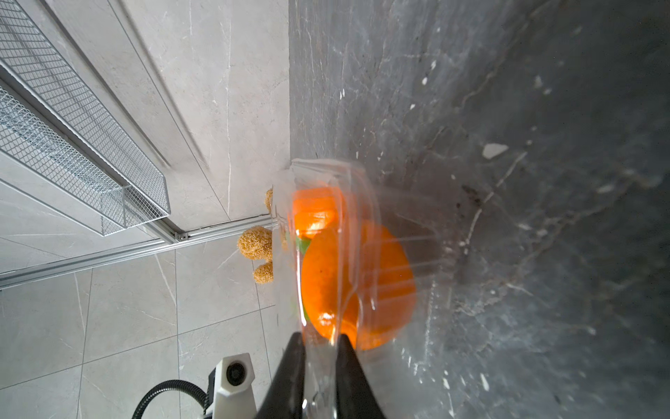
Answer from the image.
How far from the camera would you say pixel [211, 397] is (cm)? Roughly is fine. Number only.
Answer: 23
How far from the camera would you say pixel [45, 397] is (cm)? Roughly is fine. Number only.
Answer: 63
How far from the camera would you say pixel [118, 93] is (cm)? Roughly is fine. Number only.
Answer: 37
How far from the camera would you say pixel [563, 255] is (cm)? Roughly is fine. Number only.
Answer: 7
